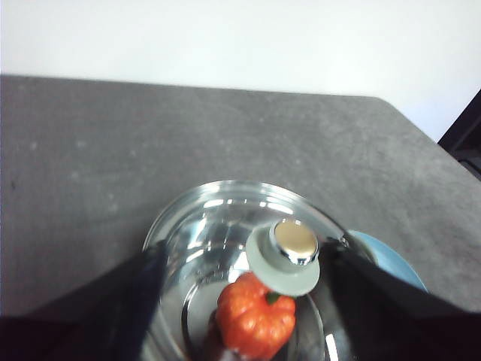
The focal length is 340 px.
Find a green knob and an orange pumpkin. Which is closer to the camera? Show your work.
Green knob: at (290, 252), depth: about 26.9 cm
Orange pumpkin: at (251, 320), depth: about 31.2 cm
Comparison: 26.9 < 31.2
Closer to the camera: green knob
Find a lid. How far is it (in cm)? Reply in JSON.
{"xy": [203, 226], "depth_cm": 37.3}
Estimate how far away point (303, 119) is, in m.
0.855
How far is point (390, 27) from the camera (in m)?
0.919
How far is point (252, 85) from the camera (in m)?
0.869
